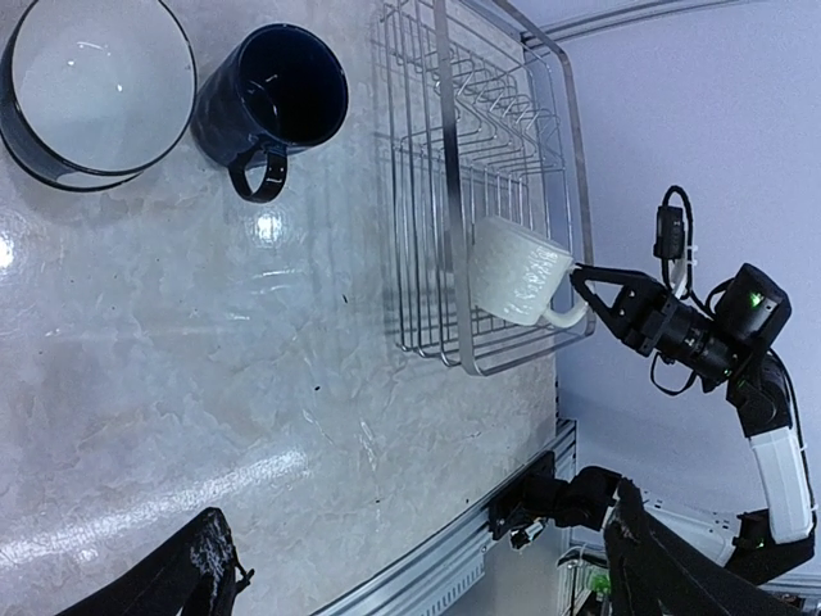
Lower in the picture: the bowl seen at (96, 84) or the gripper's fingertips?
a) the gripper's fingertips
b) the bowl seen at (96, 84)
a
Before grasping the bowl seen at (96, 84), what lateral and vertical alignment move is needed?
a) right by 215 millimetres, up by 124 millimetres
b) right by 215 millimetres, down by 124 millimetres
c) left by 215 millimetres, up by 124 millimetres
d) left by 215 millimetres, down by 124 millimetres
c
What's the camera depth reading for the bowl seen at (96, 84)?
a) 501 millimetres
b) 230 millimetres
b
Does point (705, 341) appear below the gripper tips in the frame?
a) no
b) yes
a
